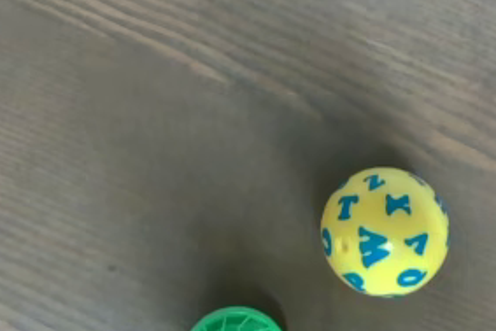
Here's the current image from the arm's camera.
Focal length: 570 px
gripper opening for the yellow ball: 60 mm
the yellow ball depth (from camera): 261 mm
